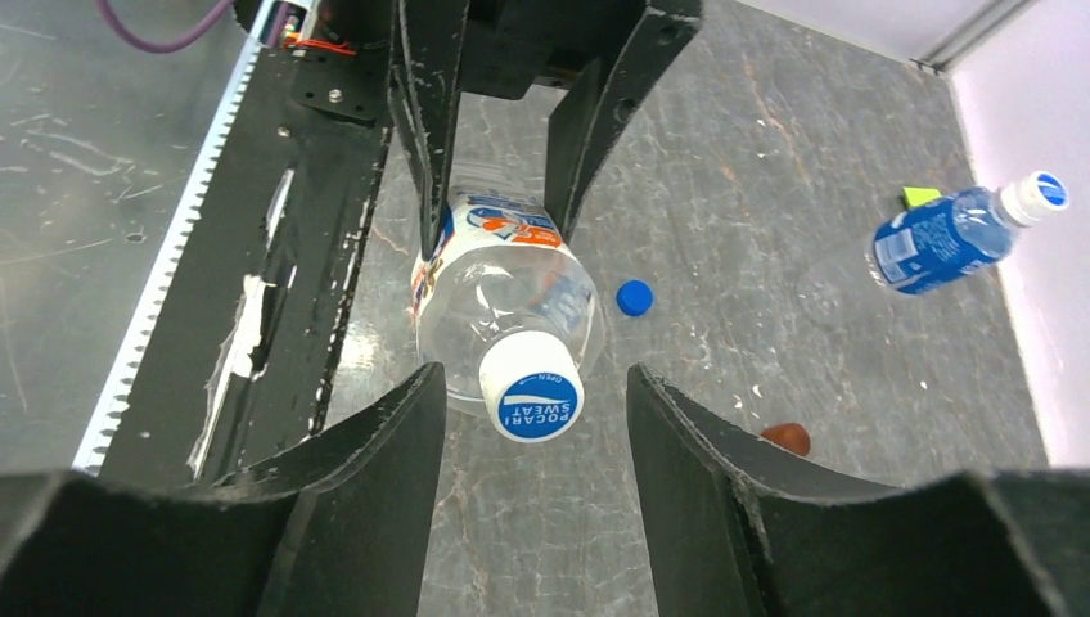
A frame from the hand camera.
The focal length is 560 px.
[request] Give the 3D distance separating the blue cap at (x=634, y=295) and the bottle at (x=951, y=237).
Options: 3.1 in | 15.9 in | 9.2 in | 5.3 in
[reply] 9.2 in
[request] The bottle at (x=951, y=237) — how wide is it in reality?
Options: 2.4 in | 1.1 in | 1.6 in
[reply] 2.4 in
